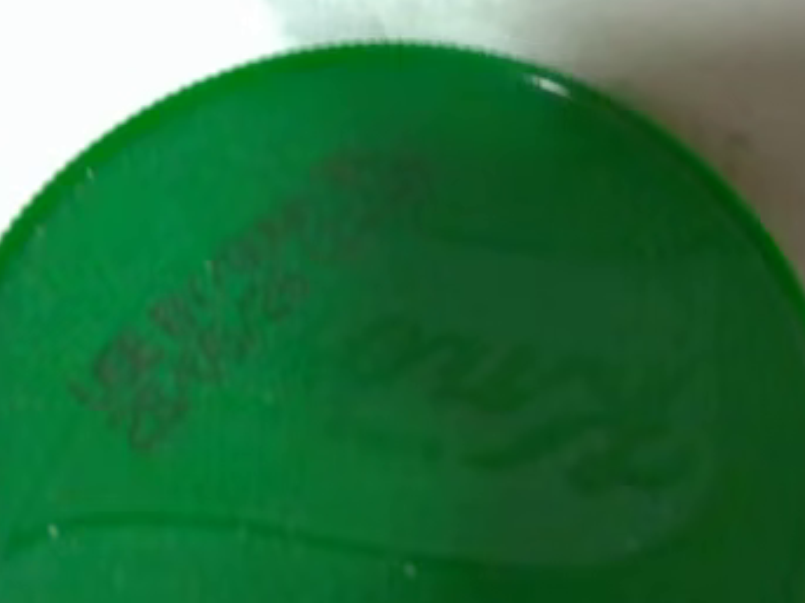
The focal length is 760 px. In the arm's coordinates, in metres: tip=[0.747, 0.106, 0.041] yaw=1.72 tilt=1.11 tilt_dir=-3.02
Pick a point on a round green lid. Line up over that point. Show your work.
Round green lid: pixel (390, 350)
Where the gripper would land: (451, 508)
Gap right in the picture: about -0.008 m
Gap up in the picture: about 0.003 m
Picture right, in the arm's axes = (cos(yaw), sin(yaw)) = (cos(1.72), sin(1.72)) = (-0.149, 0.989)
Picture up, in the arm's axes = (-sin(yaw), cos(yaw)) = (-0.989, -0.149)
Move = gap right * picture right + gap up * picture up = -0.008 * (-0.149, 0.989) + 0.003 * (-0.989, -0.149) = (-0.002, -0.008) m
New position = tip + move = (0.747, 0.106) + (-0.002, -0.008) = (0.745, 0.098) m
Length of the move = sqrt((-0.002)^2 + (-0.008)^2) = 0.008 m
Lined up already (within 0.02 m)? 0.008 < 0.02, so yes
